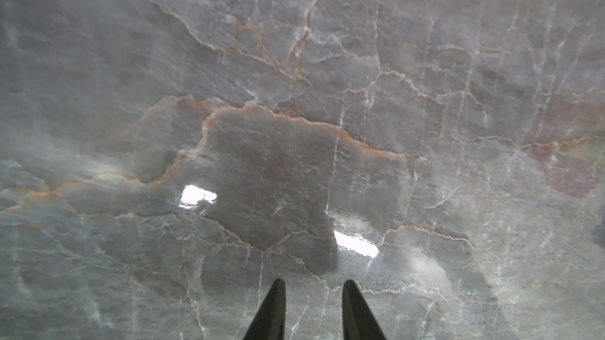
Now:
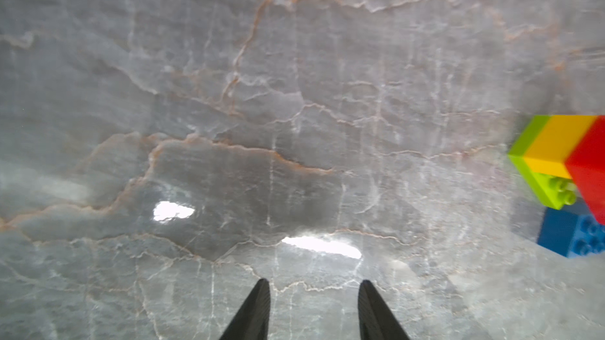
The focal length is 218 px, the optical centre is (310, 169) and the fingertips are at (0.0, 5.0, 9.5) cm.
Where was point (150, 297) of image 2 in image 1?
[195, 284]
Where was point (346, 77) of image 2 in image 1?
[435, 39]
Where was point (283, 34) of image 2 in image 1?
out of view
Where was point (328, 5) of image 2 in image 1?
out of view
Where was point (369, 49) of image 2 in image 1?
[466, 4]
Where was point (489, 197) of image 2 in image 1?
[584, 200]
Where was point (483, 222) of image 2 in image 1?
[572, 230]
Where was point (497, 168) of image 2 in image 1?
[600, 165]
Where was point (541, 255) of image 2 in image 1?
out of view
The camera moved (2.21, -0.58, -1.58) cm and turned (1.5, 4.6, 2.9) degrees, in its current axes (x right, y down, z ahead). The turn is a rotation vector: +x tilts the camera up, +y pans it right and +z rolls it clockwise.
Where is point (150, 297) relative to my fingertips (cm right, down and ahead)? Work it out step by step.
In image 1: (195, 284)
Lens distortion: small
With the camera's turn undone = (195, 284) rotated by (-1.5, -4.6, -2.9) degrees = (176, 304)
Disparity in x = 176 - 150 = 26 px
Pixels from centre = 176 - 310 = -134 px
Depth = (focal length × move right - pixels from centre × move ahead) / disparity = (218 × 2.21 - (-134) × (-1.58)) / 26 = (481.78 - 211.72) / 26 = 270.06 / 26 = 10.4 cm
Right of the camera ≈ -7.7 cm
Down from the camera ≈ 5.7 cm
From the fingertips = (right, down, depth) - fingertips = (-7.7, 5.7, 10.4) - (0.0, 5.0, 9.5) = (-7.7, 0.7, 0.9) cm
Is that point where the fingertips would close? no
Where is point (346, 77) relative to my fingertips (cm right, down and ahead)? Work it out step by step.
In image 1: (435, 39)
Lens distortion: small
With the camera's turn undone = (435, 39) rotated by (-1.5, -4.6, -2.9) degrees = (405, 46)
Disparity in x = 405 - 346 = 59 px
Pixels from centre = 405 - 310 = 95 px
Depth = (focal length × move right - pixels from centre × move ahead) / disparity = (218 × 2.21 - 95 × (-1.58)) / 59 = (481.78 - (-150.1)) / 59 = 631.88 / 59 = 10.7 cm
Right of the camera ≈ 1.8 cm
Down from the camera ≈ -4.3 cm
From the fingertips = (right, down, depth) - fingertips = (1.8, -4.3, 10.7) - (0.0, 5.0, 9.5) = (1.8, -9.3, 1.2) cm
Is that point where the fingertips would close? no
